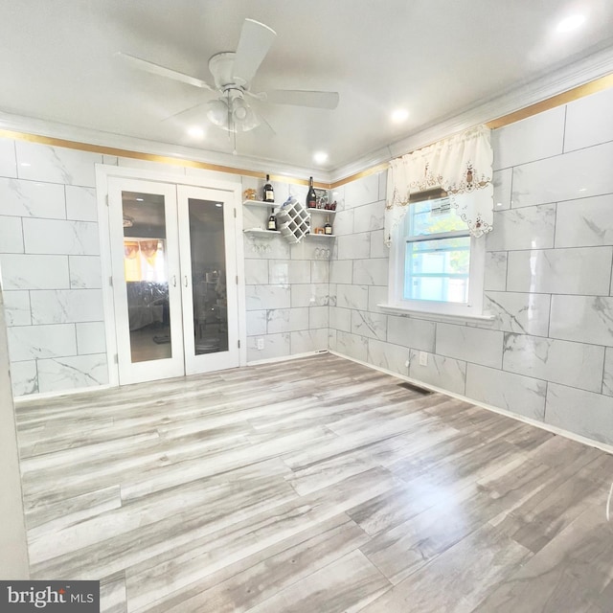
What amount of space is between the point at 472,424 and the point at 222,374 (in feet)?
8.20

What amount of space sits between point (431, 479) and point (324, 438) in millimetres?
724

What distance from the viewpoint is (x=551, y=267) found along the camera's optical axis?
2188 millimetres

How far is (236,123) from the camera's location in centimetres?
219

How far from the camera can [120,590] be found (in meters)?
1.14

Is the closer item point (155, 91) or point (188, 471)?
point (188, 471)

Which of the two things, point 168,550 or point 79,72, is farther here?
point 79,72

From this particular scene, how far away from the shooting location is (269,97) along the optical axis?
1.89m

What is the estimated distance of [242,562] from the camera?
125cm

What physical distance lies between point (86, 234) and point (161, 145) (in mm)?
1166

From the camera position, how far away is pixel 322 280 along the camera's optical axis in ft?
14.2

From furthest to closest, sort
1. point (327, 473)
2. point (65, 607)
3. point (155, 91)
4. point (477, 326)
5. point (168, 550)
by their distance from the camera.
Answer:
point (477, 326) > point (155, 91) > point (327, 473) > point (168, 550) > point (65, 607)

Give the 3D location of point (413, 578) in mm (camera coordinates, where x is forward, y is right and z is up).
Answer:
(1186, 408, -1040)

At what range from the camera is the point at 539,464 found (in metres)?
1.86

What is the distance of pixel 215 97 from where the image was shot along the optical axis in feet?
7.79

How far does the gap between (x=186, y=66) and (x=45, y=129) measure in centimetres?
166

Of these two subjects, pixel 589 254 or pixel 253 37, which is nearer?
pixel 253 37

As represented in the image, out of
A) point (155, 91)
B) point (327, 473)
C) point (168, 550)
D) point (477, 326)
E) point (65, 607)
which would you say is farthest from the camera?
point (477, 326)

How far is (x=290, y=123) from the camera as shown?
2742mm

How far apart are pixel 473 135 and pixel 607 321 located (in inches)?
65.7

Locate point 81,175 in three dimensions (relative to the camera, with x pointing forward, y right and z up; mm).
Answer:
(2900, -2098, 1221)

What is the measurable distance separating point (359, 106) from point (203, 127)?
1.40m

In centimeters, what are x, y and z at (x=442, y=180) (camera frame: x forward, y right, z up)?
(273, 120, 111)
